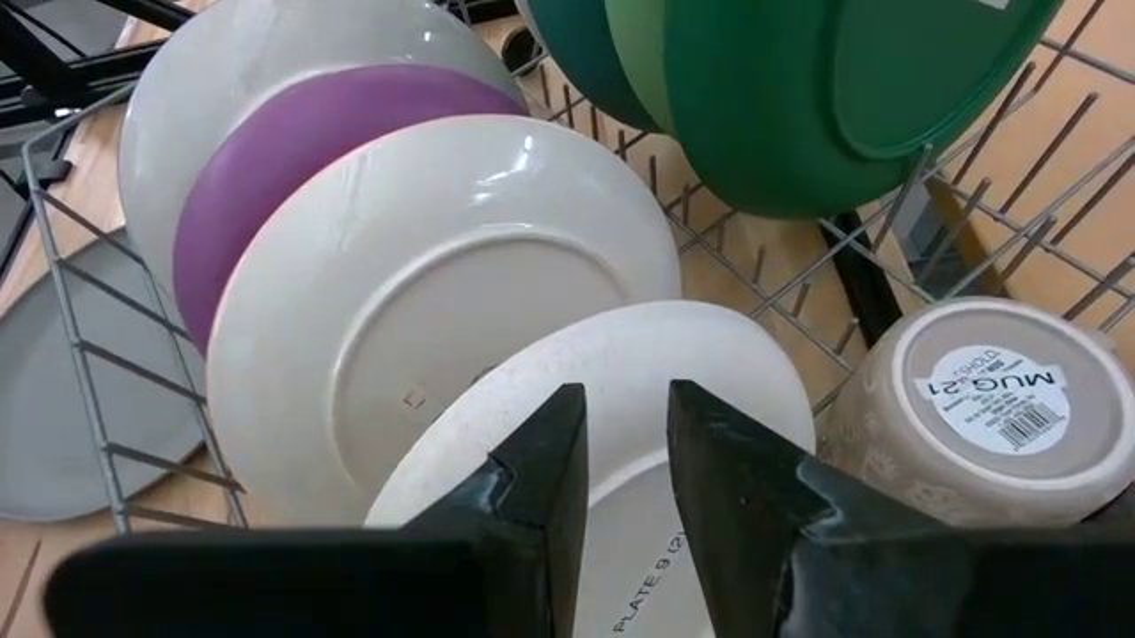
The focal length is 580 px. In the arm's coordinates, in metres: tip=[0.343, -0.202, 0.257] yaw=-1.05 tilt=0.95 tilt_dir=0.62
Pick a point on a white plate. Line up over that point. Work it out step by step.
White plate: pixel (603, 399)
Going straight down, the gripper lands at: (630, 527)
Error right in the picture ≈ -0.005 m
Error up in the picture ≈ 0.028 m
Picture right, in the arm's axes = (cos(yaw), sin(yaw)) = (cos(-1.05), sin(-1.05)) = (0.498, -0.867)
Picture up, in the arm's axes = (-sin(yaw), cos(yaw)) = (0.867, 0.498)
Move = error right × picture right + error up × picture up = -0.005 × (0.498, -0.867) + 0.028 × (0.867, 0.498) = (0.022, 0.018) m
New position = tip + move = (0.343, -0.202) + (0.022, 0.018) = (0.365, -0.184) m
Distance to move = √(0.022² + 0.018²) = 0.028 m
Lined up already (within 0.02 m)? 0.028 ≥ 0.02, so no
